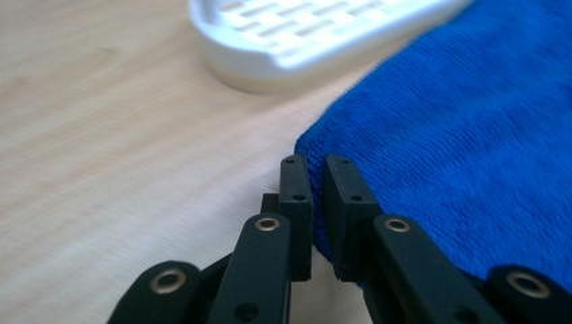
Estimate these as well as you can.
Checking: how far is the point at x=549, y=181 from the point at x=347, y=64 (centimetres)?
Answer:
approx 9.5 cm
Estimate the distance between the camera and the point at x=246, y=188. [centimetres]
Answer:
It's 11.7 cm away.
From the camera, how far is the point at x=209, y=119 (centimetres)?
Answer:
13.2 cm.
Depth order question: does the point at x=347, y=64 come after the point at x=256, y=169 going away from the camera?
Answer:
yes
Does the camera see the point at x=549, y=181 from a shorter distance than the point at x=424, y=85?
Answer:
yes
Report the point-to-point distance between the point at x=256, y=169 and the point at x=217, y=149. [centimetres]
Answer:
Around 1.9 cm.
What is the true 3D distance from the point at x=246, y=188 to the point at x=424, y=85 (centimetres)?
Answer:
Roughly 8.9 cm.
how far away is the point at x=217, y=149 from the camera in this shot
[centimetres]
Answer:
The camera is 12.5 cm from the point at x=217, y=149.
